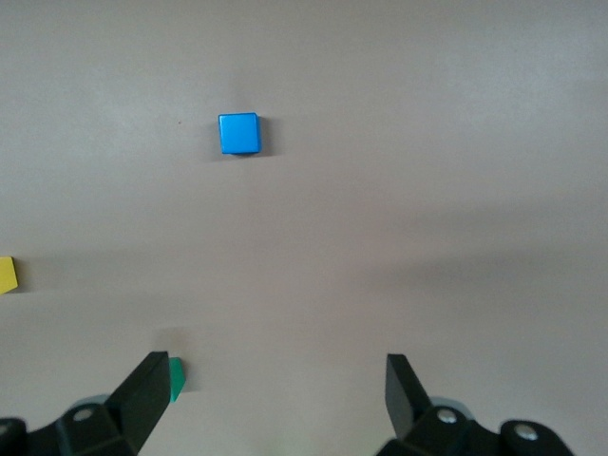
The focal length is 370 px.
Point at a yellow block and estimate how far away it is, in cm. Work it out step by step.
Pixel: (7, 266)
Endpoints: (9, 256), (9, 290)
Size in the image = 290 − 256 = 34 px
Real size ≈ 5.0 cm
Depth = focal length × real size ÷ size in the image = 370 × 5.0 ÷ 34 = 54.4 cm
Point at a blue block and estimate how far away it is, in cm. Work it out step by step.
Pixel: (239, 128)
Endpoints: (238, 113), (241, 153)
Size in the image = √((241 − 238)² + (153 − 113)²) = 40 px
Real size ≈ 5.0 cm
Depth = focal length × real size ÷ size in the image = 370 × 5.0 ÷ 40 = 46.2 cm
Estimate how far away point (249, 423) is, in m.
0.626
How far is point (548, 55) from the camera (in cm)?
49.9
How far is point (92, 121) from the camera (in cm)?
51.7
